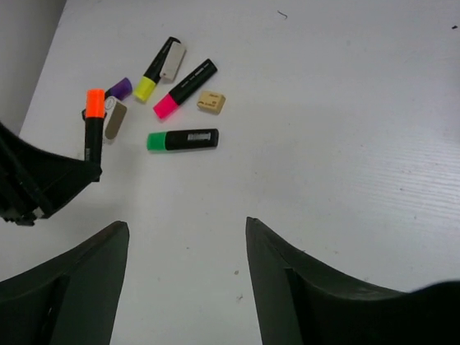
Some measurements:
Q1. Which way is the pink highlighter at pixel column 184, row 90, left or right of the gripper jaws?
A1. left

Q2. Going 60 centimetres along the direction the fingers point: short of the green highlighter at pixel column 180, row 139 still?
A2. no

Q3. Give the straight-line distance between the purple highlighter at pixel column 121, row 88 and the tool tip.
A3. 41.4 centimetres

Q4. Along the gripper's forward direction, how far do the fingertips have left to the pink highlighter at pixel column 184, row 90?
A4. 30.4 centimetres

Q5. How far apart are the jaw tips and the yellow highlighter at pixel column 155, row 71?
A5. 38.7 centimetres

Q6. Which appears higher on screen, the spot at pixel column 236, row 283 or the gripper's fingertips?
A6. the gripper's fingertips

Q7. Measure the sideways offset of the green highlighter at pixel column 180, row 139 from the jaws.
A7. left by 1.7 centimetres

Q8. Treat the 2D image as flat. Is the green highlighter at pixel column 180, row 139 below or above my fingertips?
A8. above

